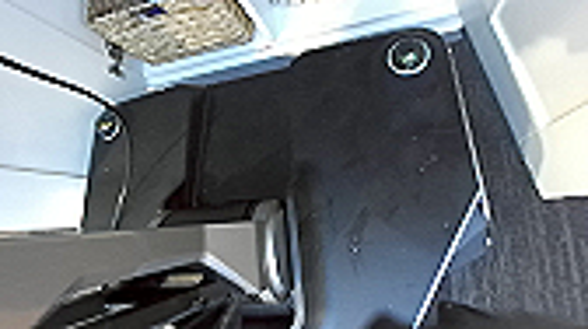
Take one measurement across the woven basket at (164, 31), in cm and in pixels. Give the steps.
Real span ≈ 34.3 cm
Opposite edges: (96, 31), (253, 31)
Apparent span = 253 - 96 = 157 px
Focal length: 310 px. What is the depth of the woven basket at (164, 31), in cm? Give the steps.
Depth = focal length * real span / apparent span = 310 * 34.3 / 157 = 67.7 cm
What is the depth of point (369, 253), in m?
0.386
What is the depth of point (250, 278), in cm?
31.4
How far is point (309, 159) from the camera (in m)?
0.444
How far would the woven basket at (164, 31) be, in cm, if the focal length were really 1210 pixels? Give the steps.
Depth = focal length * real span / apparent span = 1210 * 34.3 / 157 = 264.4 cm
